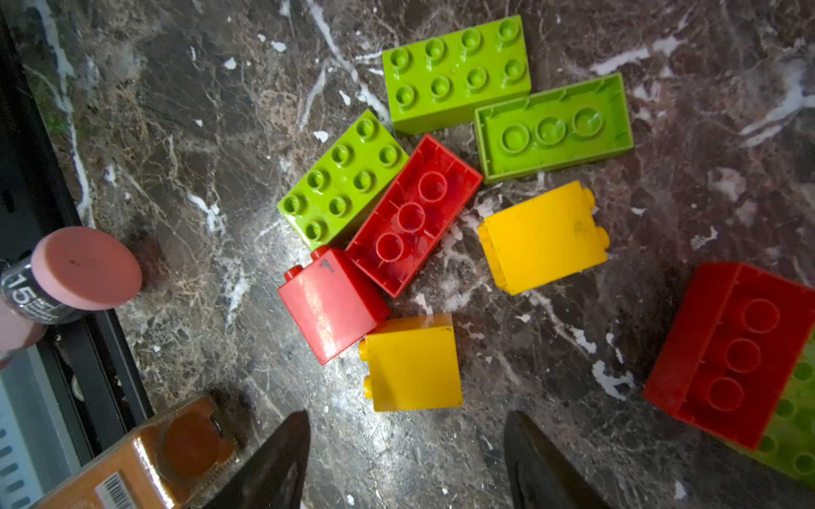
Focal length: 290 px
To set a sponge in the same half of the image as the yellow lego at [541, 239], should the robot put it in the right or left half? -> right
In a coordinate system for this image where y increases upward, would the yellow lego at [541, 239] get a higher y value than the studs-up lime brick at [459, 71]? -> no
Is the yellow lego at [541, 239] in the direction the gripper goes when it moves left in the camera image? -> no
